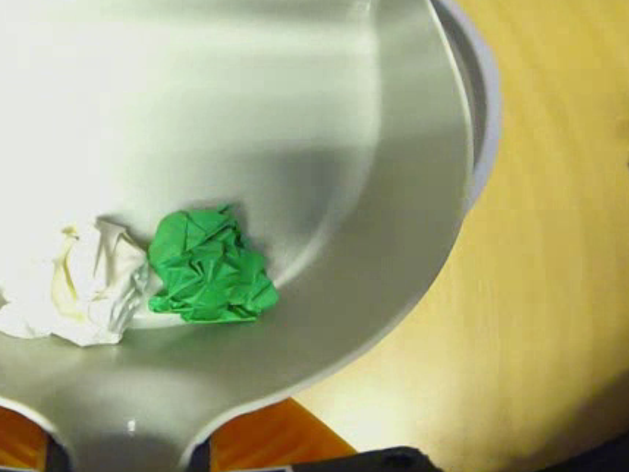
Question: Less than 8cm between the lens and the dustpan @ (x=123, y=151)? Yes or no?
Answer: no

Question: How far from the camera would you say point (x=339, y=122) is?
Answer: 16.8cm

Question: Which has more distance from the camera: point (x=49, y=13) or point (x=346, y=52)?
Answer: point (x=346, y=52)

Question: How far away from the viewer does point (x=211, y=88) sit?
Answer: 14.7cm

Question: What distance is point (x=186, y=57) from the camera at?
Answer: 14.1cm

